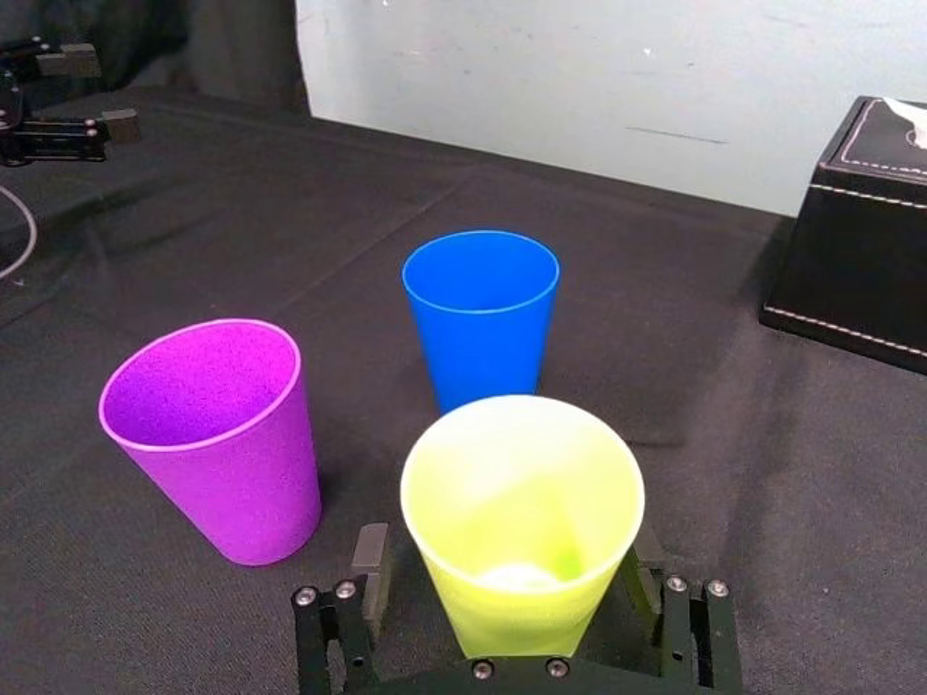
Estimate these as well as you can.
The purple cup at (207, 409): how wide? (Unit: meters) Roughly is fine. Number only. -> 0.06
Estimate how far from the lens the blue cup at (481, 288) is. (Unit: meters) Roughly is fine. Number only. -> 0.28
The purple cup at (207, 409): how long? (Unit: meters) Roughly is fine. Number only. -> 0.09
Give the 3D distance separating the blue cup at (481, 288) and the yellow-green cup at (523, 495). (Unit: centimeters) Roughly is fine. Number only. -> 12
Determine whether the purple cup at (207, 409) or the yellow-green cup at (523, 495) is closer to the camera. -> yellow-green cup
